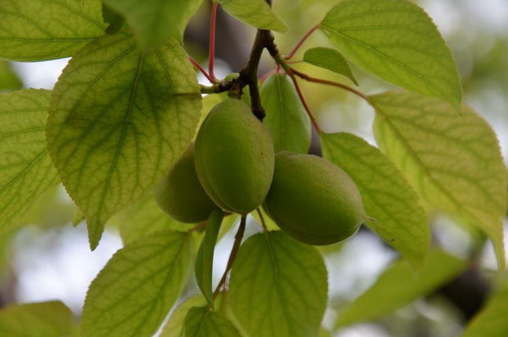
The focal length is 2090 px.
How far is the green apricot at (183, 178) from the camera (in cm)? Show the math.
Endpoints: (181, 157), (205, 221)
Actual size ≈ 2.2 cm
Size in pixels = √((205 - 181)² + (221 - 157)²) = 68 px
Distance from the camera = focal length × actual size / size in pixels = 2090 × 2.2 / 68 = 67.6 cm
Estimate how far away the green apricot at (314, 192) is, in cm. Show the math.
Endpoints: (263, 204), (363, 205)
Actual size ≈ 3.1 cm
Size in pixels = √((363 - 263)² + (205 - 204)²) = 100 px
Distance from the camera = focal length × actual size / size in pixels = 2090 × 3.1 / 100 = 64.8 cm
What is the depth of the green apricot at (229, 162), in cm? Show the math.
Endpoints: (235, 98), (235, 212)
Actual size ≈ 3.4 cm
Size in pixels = 212 - 98 = 114 px
Distance from the camera = focal length × actual size / size in pixels = 2090 × 3.4 / 114 = 62.3 cm
